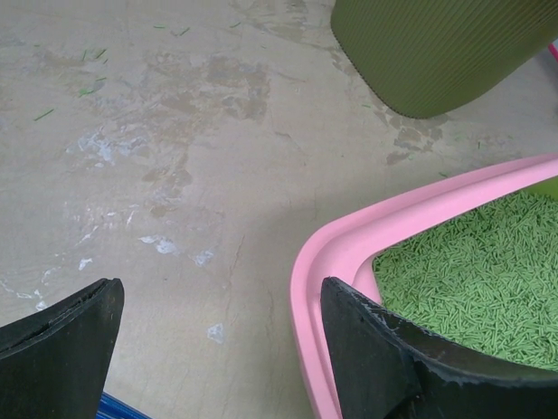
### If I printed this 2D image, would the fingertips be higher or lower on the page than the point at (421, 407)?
In the 2D image, the fingertips appear higher than the point at (421, 407).

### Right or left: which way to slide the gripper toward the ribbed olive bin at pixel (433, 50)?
It's right for the ribbed olive bin at pixel (433, 50).

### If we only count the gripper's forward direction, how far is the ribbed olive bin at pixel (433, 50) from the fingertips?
29.3 centimetres forward.

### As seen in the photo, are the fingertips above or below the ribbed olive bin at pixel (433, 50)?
In the photo, the fingertips are below the ribbed olive bin at pixel (433, 50).

